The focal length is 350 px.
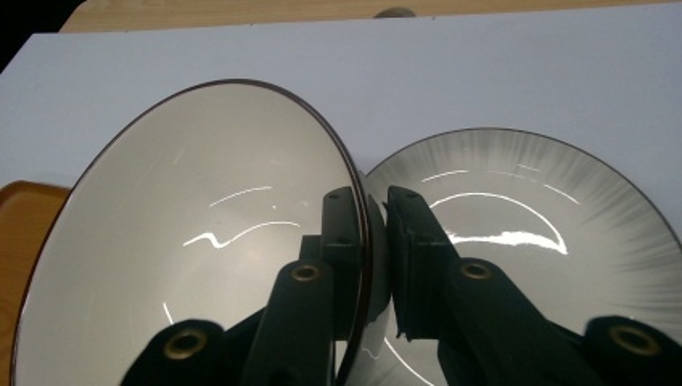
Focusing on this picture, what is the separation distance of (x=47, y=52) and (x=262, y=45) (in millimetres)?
364

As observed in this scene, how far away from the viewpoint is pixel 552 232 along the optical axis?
201 mm

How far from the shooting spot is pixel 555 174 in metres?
0.202

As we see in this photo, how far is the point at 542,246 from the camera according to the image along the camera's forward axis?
0.666 feet

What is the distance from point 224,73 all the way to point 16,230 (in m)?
0.261

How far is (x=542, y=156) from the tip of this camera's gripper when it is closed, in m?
0.148

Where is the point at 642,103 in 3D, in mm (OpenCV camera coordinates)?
(202, -59, 232)

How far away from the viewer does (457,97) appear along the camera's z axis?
0.895 feet

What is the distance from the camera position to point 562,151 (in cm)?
20.2

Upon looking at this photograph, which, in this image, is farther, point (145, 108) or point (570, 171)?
point (145, 108)

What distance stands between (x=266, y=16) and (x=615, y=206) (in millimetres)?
390

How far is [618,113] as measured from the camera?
0.765ft

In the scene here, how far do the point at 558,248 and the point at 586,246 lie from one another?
1.3cm

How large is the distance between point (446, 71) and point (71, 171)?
1.276 ft

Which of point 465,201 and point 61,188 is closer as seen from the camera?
point 465,201

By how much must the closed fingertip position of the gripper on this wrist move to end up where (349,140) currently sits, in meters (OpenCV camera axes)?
(-0.001, -0.049, 0.172)

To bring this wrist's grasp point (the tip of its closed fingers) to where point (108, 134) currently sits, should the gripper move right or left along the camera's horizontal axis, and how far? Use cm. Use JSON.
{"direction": "left", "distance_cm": 26.1}

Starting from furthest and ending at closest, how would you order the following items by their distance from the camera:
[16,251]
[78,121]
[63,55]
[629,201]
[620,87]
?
1. [63,55]
2. [78,121]
3. [16,251]
4. [620,87]
5. [629,201]

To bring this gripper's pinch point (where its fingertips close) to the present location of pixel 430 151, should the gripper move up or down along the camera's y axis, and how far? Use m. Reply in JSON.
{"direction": "up", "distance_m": 0.033}

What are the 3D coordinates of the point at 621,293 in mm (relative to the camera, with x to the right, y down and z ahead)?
(145, 52, 178)

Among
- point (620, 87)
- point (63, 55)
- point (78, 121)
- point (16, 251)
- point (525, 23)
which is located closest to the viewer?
point (620, 87)

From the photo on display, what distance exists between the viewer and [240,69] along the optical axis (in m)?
0.360

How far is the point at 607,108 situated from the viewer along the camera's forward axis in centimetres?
23.6

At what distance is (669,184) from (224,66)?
0.382 meters

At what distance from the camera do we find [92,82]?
1.412 ft

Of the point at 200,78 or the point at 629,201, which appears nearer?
the point at 629,201

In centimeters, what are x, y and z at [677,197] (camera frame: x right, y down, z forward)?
(19.9, 0.3, 20.5)
